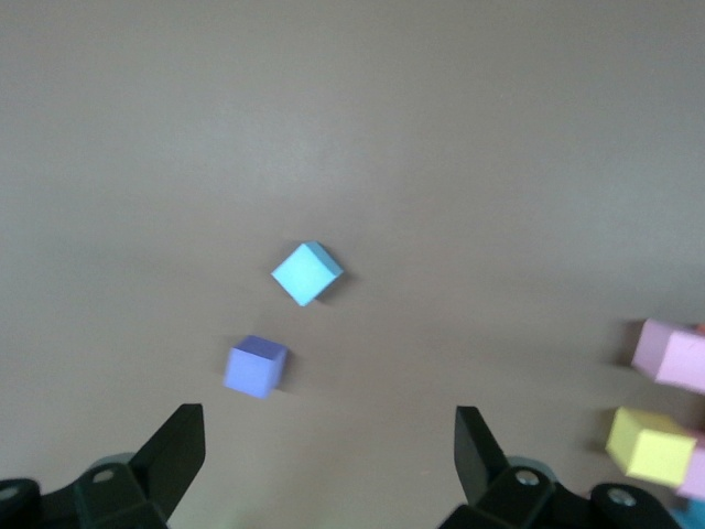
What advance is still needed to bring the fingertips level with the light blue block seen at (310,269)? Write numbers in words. Three hundred ninety millimetres.
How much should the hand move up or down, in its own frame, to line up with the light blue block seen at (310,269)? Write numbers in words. Twenty-eight millimetres up.
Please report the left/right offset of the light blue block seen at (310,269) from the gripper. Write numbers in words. Forty-nine millimetres left.
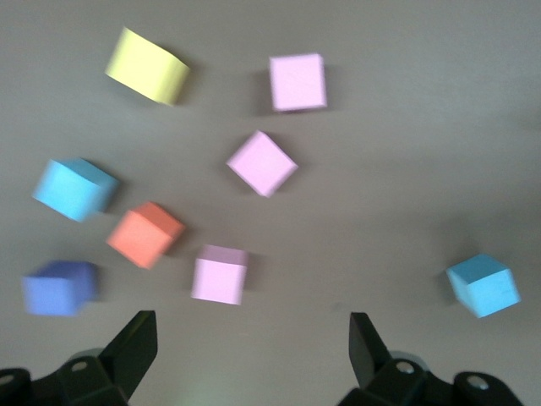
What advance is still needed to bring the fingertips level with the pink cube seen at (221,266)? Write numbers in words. Two hundred eighty-nine millimetres.
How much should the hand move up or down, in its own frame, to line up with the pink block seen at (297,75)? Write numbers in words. Two hundred one millimetres up.
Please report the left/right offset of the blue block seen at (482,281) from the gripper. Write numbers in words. Three hundred five millimetres right.
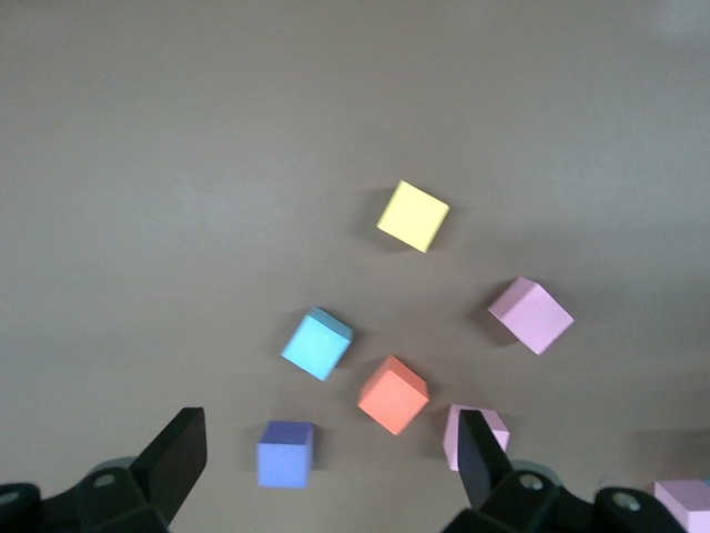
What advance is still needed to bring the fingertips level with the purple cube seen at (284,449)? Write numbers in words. Three hundred fifty-nine millimetres.
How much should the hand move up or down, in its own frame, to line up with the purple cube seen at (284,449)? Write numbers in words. One hundred ninety-three millimetres down.
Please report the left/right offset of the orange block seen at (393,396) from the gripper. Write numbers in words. Fifty-two millimetres right.
